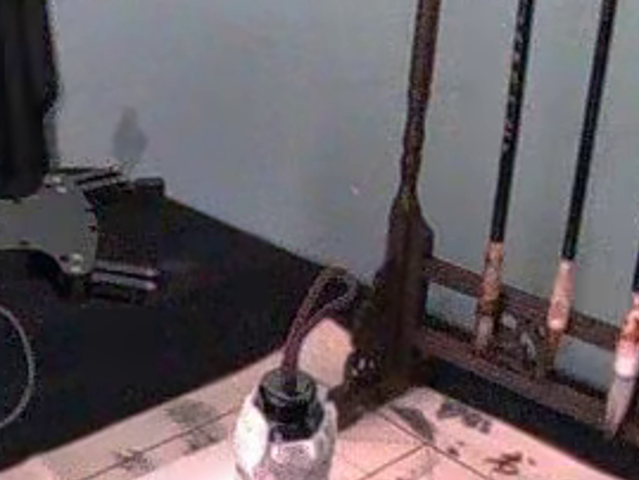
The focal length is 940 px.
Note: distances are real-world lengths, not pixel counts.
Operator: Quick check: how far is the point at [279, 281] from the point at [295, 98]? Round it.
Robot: 6 inches.
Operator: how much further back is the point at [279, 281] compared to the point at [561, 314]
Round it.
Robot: 11 inches.
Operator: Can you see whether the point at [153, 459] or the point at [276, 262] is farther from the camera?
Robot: The point at [276, 262].
